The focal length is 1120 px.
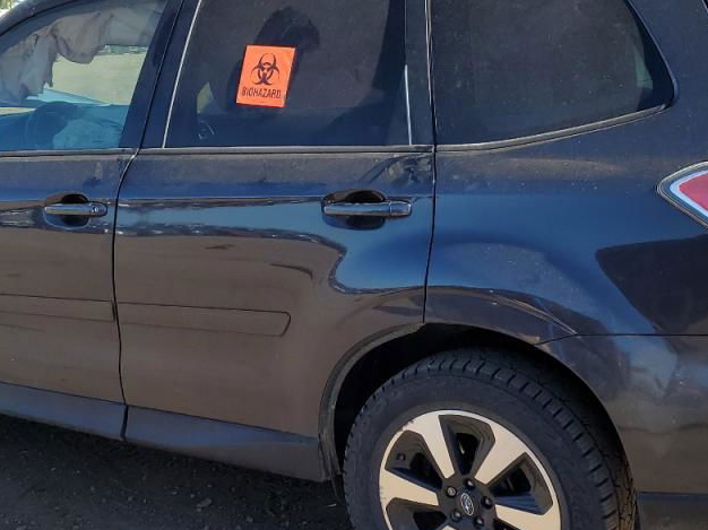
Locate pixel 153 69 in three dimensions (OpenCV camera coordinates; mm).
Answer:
(-651, -633, 3654)

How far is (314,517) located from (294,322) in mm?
1004

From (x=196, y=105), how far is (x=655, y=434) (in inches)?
68.3

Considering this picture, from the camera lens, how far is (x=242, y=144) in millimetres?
3413

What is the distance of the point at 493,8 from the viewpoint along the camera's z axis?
3.10 metres

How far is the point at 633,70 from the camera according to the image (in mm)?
2864

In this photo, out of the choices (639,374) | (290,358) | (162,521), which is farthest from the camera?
(162,521)

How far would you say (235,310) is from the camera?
335cm

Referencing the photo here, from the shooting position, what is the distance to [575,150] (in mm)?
2864

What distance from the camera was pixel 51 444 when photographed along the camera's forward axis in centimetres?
463

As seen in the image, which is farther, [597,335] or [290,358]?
[290,358]

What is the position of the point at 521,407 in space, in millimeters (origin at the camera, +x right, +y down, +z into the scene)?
(431, 366, 2875)

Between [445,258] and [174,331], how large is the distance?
0.99m

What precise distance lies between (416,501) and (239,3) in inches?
64.4

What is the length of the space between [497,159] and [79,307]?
154 centimetres

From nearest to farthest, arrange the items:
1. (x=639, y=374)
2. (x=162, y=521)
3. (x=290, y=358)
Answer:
(x=639, y=374) < (x=290, y=358) < (x=162, y=521)

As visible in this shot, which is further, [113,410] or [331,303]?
[113,410]

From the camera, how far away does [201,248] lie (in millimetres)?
3370

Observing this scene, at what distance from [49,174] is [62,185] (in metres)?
0.10

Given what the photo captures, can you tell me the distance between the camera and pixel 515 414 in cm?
288

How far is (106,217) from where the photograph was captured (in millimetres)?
3578

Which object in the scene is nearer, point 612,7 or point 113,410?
point 612,7

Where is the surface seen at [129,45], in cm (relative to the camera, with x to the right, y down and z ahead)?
(-75, -73, 377)
